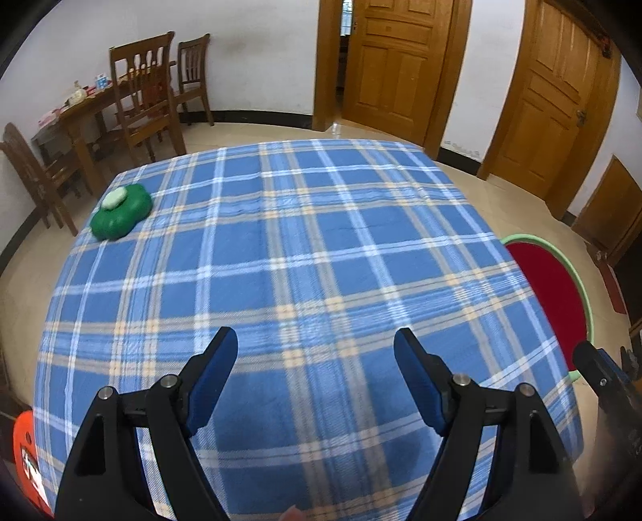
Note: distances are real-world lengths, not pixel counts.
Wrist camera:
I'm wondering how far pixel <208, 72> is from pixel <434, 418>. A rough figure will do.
97 in.
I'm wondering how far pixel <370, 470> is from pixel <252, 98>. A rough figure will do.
89 in.
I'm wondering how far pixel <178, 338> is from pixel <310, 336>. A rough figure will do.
4 in.
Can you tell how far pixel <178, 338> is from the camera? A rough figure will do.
6 in.
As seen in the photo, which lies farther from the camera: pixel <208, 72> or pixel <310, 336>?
Pixel <208, 72>.
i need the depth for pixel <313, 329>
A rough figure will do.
7 in.
